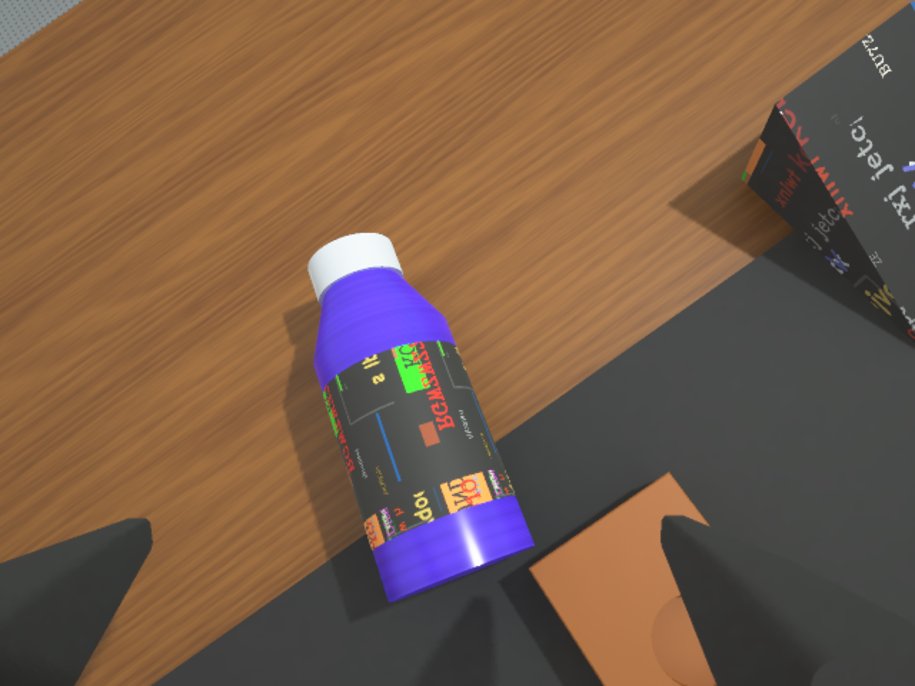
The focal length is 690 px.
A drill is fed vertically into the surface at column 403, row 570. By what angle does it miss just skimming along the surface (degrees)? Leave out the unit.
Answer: 58
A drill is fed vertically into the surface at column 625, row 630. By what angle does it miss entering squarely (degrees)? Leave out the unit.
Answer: 0
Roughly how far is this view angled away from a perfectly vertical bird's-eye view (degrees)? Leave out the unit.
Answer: 19
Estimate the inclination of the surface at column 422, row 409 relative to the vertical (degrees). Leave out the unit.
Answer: 69
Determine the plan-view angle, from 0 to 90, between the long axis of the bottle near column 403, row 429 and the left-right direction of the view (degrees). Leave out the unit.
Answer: 69
